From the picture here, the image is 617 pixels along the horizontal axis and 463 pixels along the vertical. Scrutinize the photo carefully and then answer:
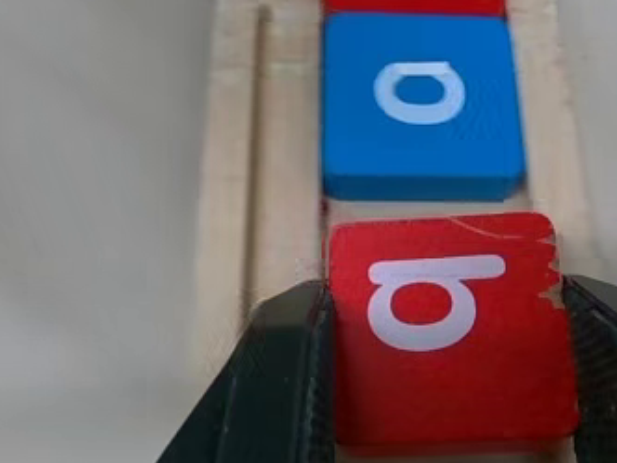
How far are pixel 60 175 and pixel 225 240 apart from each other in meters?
0.03

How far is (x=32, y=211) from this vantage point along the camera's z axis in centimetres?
12.6

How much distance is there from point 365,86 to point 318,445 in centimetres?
6.5

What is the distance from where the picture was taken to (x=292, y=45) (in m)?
0.13

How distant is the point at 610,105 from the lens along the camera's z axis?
5.15 inches

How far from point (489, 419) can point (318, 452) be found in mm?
26

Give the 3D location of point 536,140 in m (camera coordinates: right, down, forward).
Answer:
(0.039, -0.016, 0.124)

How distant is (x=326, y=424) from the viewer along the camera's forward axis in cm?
8.0

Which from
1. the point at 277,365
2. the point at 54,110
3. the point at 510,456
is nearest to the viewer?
the point at 277,365

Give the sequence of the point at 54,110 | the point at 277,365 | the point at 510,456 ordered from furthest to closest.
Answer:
the point at 54,110 > the point at 510,456 > the point at 277,365

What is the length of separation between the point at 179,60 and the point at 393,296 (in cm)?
6.9

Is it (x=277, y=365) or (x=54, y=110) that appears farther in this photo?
(x=54, y=110)

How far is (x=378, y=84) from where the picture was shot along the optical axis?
11.8cm

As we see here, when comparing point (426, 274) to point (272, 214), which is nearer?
point (426, 274)

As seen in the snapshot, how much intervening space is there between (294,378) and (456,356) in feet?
0.08

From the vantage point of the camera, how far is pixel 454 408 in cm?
8.6

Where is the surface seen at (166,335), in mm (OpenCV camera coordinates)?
(-22, 16, 116)

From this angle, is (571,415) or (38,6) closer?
(571,415)

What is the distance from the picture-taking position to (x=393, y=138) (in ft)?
0.38

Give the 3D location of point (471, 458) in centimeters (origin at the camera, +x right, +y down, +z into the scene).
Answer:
(2.4, 3.3, 10.4)

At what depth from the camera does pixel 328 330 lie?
0.293 feet

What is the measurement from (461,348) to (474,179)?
3.3 centimetres

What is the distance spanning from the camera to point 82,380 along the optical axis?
113mm
